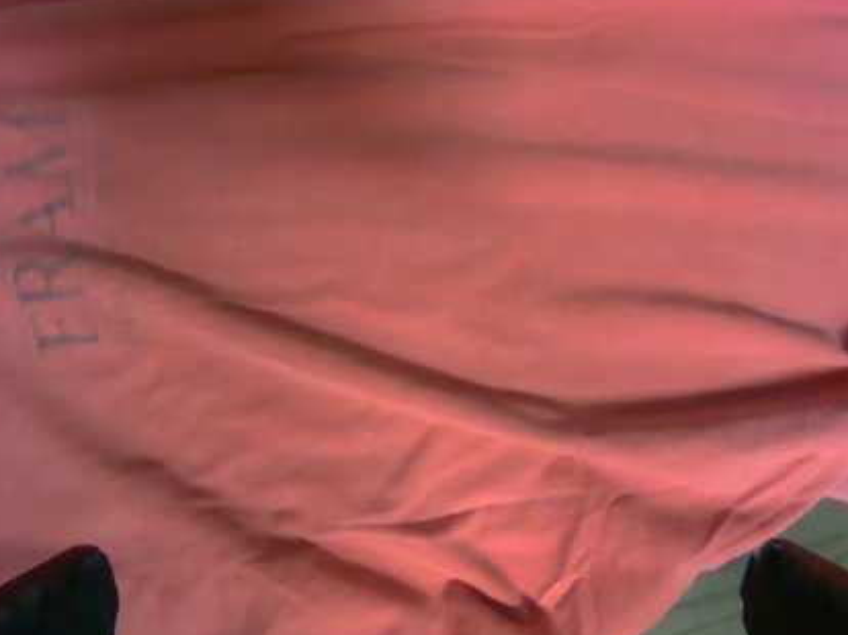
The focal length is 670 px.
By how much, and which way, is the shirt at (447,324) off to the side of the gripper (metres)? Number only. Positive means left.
-0.007

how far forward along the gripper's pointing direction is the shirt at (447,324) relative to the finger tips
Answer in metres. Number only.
0.186

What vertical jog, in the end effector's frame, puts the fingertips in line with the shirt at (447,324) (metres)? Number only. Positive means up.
-0.045

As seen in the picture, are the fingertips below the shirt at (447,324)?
yes

